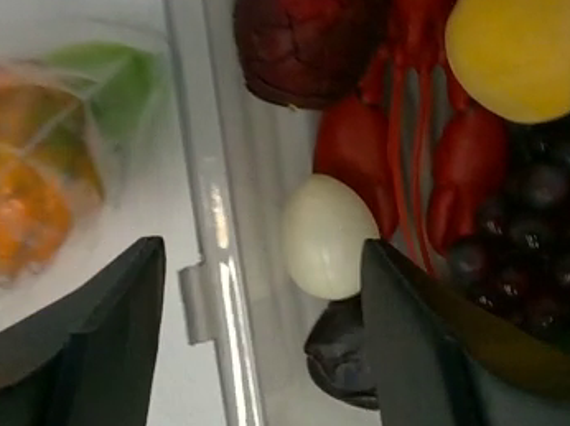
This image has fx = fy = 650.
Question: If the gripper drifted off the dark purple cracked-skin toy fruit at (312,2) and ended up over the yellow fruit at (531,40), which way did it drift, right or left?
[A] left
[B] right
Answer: [B]

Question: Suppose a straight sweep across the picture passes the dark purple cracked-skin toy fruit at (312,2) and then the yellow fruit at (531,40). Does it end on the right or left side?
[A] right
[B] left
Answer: [A]

